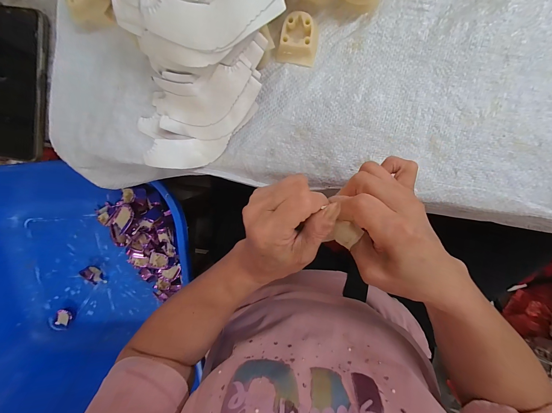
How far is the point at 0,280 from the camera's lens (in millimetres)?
596

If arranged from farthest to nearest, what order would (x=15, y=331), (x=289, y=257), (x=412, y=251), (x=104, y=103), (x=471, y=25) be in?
(x=15, y=331) → (x=104, y=103) → (x=471, y=25) → (x=289, y=257) → (x=412, y=251)

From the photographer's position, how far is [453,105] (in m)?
0.243

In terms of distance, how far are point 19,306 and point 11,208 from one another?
241 mm

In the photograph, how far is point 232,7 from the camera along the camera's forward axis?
0.617ft

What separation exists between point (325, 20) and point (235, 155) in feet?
0.525

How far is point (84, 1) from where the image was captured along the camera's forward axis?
0.246m

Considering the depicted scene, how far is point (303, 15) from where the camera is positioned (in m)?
0.232

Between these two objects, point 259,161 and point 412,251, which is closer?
point 412,251

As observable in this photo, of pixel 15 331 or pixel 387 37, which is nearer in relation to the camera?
pixel 387 37

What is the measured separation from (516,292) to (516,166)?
101.0 cm

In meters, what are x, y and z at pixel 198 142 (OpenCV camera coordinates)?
(-0.083, -0.069, 0.268)

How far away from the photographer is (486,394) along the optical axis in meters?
0.220

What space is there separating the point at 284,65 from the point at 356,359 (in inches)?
11.91

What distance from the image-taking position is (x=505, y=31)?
22.8 centimetres

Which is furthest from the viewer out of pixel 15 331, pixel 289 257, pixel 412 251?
pixel 15 331

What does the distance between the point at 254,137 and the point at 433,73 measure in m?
0.185

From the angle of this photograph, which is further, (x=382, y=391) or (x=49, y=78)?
(x=49, y=78)

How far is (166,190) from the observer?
375mm

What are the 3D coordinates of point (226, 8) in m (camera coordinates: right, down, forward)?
(-0.038, -0.151, 0.190)

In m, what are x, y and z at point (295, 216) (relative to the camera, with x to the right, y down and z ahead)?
(0.014, 0.007, 0.178)

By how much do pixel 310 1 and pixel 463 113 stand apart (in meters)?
0.185

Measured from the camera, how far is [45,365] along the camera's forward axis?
1.949 ft
